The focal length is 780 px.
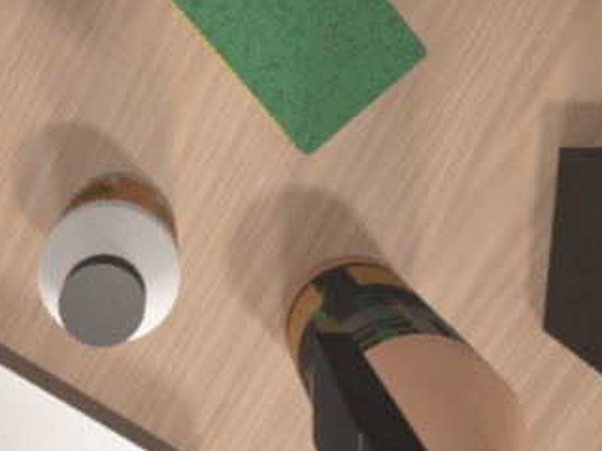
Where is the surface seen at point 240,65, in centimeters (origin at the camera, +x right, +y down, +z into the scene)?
(-2.6, -6.8, 32.8)

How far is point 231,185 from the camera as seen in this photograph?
378 millimetres

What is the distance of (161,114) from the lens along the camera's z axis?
0.364 meters

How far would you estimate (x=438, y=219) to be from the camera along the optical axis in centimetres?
40.0

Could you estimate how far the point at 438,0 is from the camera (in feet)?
1.232

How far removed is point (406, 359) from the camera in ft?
0.896

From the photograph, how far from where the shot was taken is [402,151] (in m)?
0.389

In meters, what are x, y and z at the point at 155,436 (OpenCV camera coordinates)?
(-0.075, 0.109, 0.400)

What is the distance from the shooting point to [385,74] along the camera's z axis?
34.0cm

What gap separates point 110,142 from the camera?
0.363 metres
